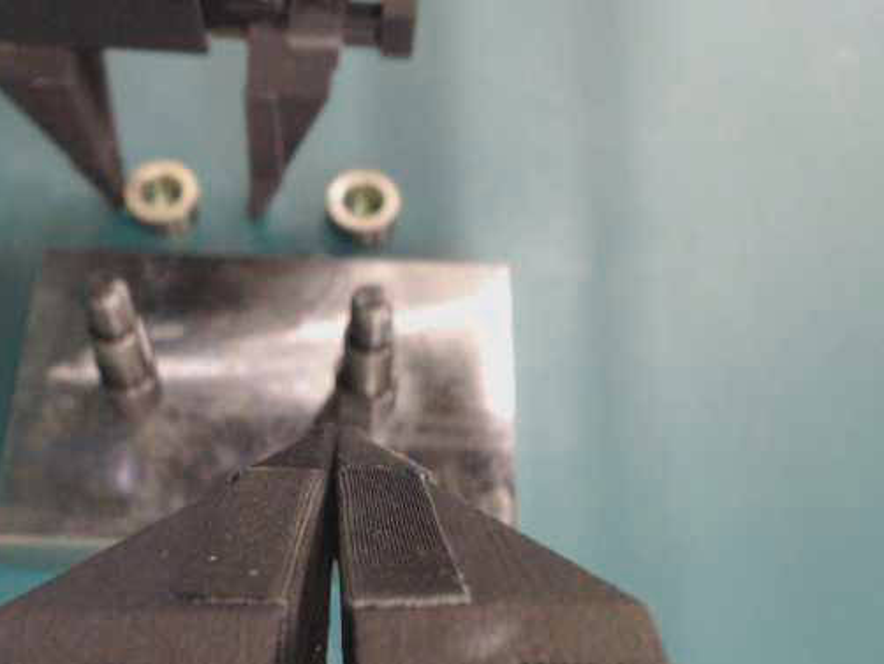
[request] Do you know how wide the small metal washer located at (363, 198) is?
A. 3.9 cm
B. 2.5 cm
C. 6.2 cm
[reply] B. 2.5 cm
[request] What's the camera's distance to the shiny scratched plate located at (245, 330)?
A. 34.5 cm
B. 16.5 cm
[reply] A. 34.5 cm
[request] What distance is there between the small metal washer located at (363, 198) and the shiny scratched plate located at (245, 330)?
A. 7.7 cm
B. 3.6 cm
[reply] A. 7.7 cm
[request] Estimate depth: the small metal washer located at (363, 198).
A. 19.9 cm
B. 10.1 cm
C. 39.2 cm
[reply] C. 39.2 cm
